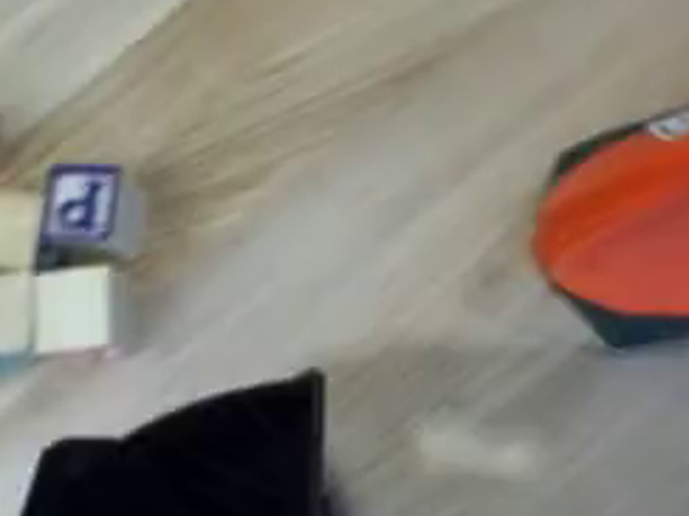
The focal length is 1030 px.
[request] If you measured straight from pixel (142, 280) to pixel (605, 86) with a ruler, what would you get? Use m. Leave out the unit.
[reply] 0.194
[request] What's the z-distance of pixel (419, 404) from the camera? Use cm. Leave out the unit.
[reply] 38.0
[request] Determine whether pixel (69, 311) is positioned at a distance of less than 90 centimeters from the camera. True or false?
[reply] True
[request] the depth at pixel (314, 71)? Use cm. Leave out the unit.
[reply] 41.8
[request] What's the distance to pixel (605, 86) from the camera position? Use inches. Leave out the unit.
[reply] 15.6
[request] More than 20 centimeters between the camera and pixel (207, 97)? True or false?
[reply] True
